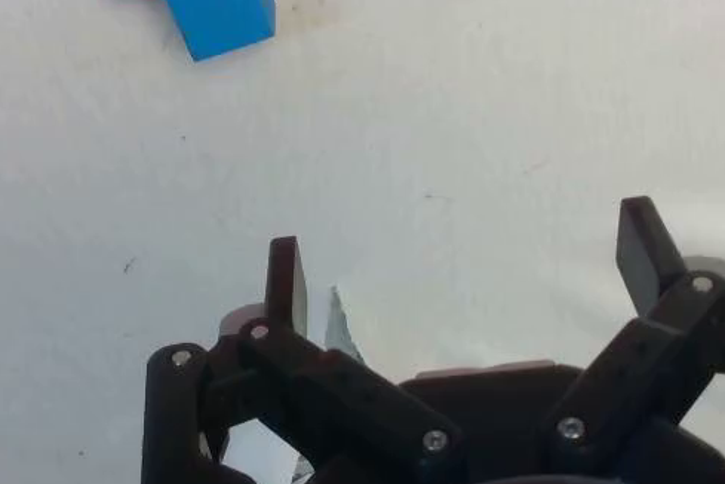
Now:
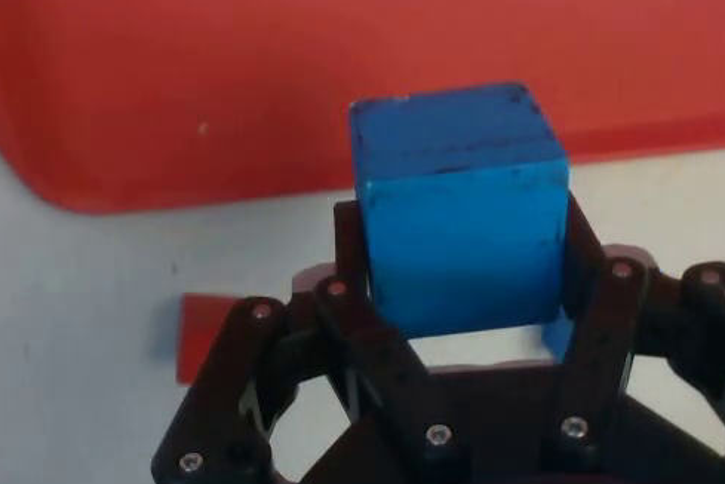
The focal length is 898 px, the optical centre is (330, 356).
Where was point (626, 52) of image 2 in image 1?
out of view
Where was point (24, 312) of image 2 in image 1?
out of view
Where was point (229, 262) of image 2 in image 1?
out of view
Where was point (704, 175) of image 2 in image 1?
out of view
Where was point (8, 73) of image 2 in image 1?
out of view
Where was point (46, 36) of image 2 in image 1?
out of view
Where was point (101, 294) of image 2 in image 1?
out of view
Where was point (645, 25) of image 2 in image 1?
out of view
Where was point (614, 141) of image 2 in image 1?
out of view
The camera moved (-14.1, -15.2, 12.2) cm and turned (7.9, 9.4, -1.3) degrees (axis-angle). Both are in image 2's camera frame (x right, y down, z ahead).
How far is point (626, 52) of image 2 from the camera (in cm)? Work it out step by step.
Match in image 1: out of view, so can't triangulate
Depth ≈ 36.4 cm
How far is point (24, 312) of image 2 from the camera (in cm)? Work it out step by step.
Match in image 1: out of view, so can't triangulate
Depth ≈ 39.6 cm
